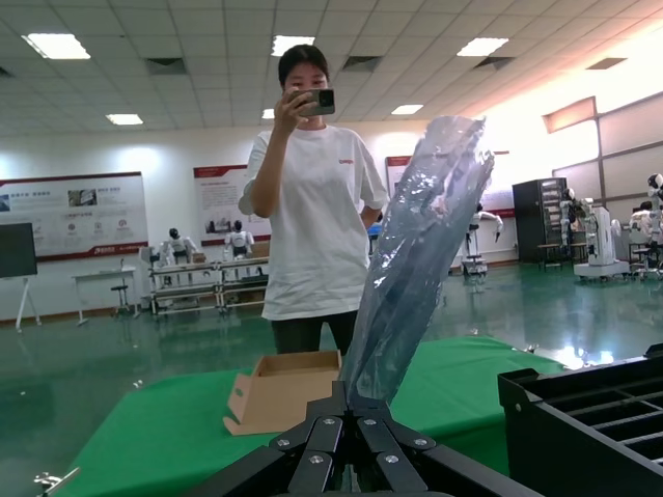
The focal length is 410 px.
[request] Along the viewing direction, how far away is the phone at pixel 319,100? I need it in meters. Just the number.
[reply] 1.19
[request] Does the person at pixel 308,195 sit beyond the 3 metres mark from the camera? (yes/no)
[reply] no
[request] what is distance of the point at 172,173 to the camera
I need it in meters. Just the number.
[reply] 8.30
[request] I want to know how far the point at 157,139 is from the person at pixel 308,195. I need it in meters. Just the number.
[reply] 8.02
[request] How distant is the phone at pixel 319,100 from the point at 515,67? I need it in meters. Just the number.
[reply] 7.16
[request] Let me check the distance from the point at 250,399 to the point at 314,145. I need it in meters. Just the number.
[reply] 0.84
